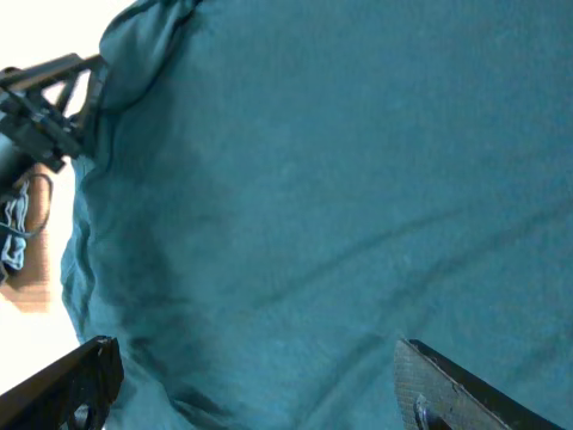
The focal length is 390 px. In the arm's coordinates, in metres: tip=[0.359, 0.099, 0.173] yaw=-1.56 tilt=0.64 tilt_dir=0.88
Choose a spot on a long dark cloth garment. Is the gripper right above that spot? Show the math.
Long dark cloth garment: pixel (359, 177)
Where the gripper would land: (395, 258)
Gap right in the image ≈ -0.024 m
Gap up in the image ≈ 0.054 m
Image right, in the arm's axes = (cos(yaw), sin(yaw)) = (cos(-1.56), sin(-1.56)) = (0.011, -1.000)
Image up, in the arm's axes = (-sin(yaw), cos(yaw)) = (1.000, 0.011)
Move = gap right × image right + gap up × image up = -0.024 × (0.011, -1.000) + 0.054 × (1.000, 0.011) = (0.054, 0.025) m
Goal = tip + move = (0.359, 0.099) + (0.054, 0.025) = (0.413, 0.124) m
Length of the move = √(0.054² + 0.025²) = 0.060 m
Lined up (within 0.02 m)? 0.060 ≥ 0.02, so no
